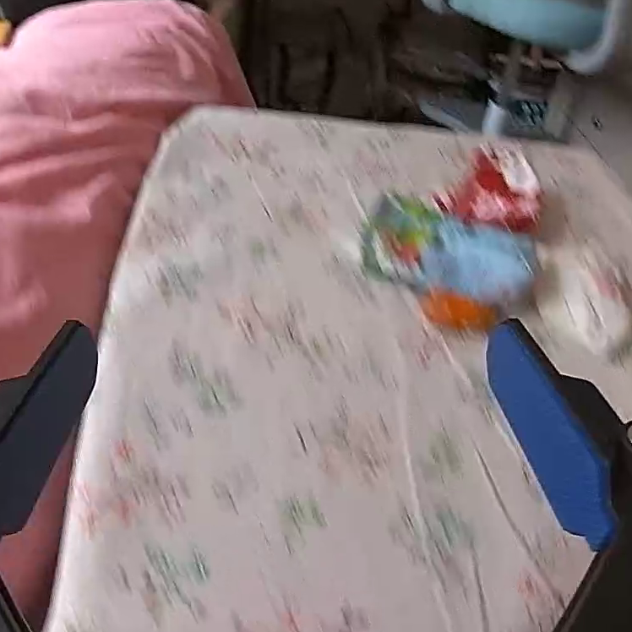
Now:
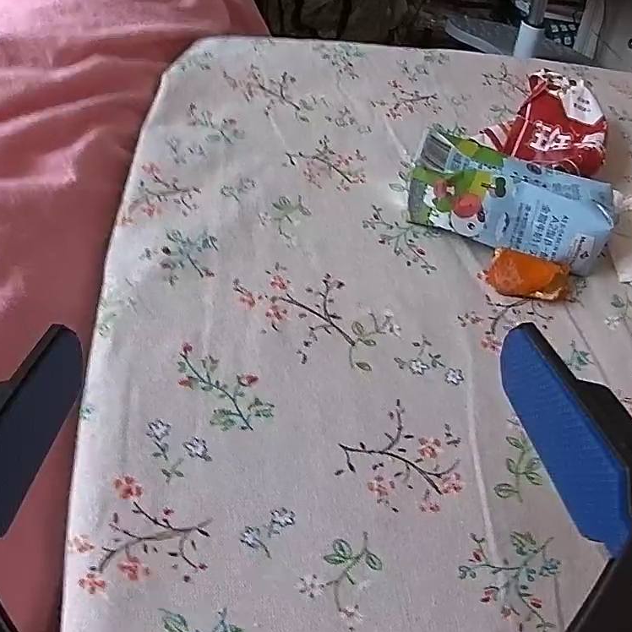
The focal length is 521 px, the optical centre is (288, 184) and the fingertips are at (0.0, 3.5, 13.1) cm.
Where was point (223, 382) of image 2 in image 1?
[205, 377]
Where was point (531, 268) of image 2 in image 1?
[461, 306]
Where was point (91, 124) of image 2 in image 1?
[103, 171]
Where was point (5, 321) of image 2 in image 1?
[29, 319]
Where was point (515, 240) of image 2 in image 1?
[448, 283]
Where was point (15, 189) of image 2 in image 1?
[40, 217]
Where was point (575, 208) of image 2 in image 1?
[502, 259]
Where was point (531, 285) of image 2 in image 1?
[460, 319]
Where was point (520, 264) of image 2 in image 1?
[451, 302]
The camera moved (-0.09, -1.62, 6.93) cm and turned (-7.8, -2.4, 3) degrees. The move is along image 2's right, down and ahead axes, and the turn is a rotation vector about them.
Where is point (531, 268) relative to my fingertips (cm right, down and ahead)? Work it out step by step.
In image 1: (461, 306)
Lens distortion: too large to triangulate
Depth by eye ≈ 25.7 cm
Right of the camera ≈ 13.1 cm
Down from the camera ≈ 4.5 cm
Offset = (right, down, depth) - fingertips = (13.1, 4.5, 25.7) - (0.0, 3.5, 13.1) = (13.1, 1.0, 12.6) cm
Between the fingers? no
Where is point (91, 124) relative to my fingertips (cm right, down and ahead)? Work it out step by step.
In image 1: (103, 171)
Lens distortion: small
Corrected for the turn = (103, 171) rotated by (7.8, 2.4, -3) degrees = (123, 109)
Parallax in x = 123 - 91 = 32 px
Pixels from centre = 123 - 288 = -165 px
Depth = (focal length × move right - pixels from centre × move ahead) / parallax = (521 × (-0.09) - (-165) × 6.93) / 32 = (-46.89 - (-1143.45)) / 32 = 1096.56 / 32 = 34.3 cm
Right of the camera ≈ -13.7 cm
Down from the camera ≈ -4.1 cm
Offset = (right, down, depth) - fingertips = (-13.7, -4.1, 34.3) - (0.0, 3.5, 13.1) = (-13.7, -7.6, 21.2) cm
Between the fingers? no
